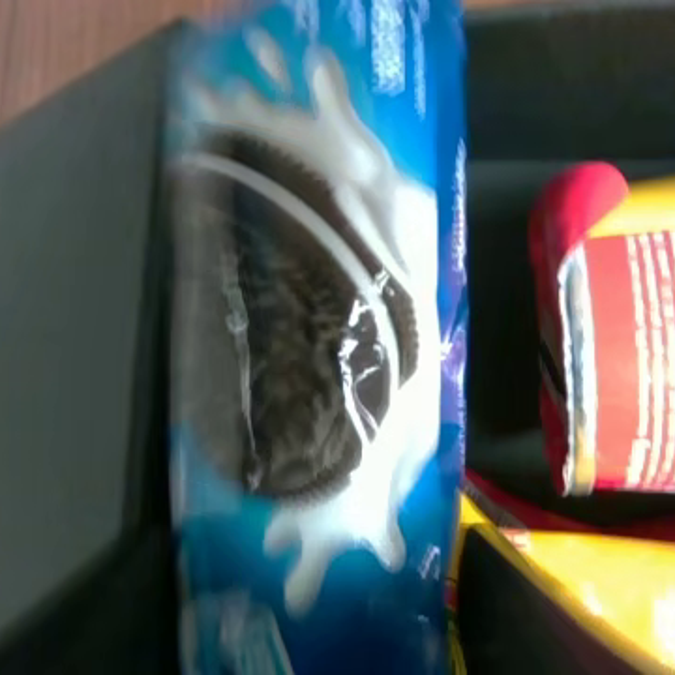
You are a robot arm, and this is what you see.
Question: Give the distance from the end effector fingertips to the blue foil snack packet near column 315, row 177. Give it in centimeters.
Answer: 5.8

